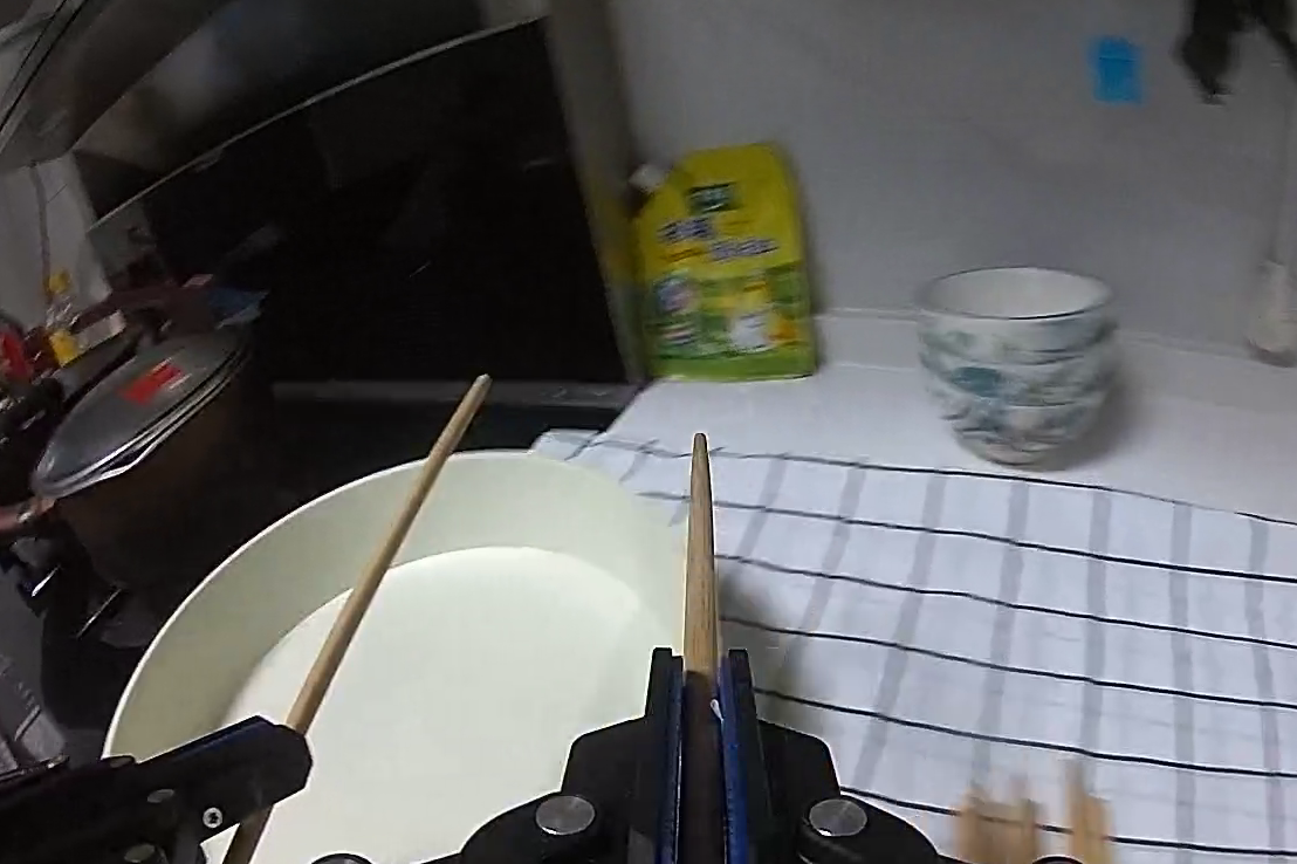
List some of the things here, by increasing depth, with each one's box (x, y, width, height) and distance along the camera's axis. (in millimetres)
patterned ceramic bowl: [919, 268, 197, 196]; 349 mm
yellow detergent pouch: [636, 144, 180, 238]; 509 mm

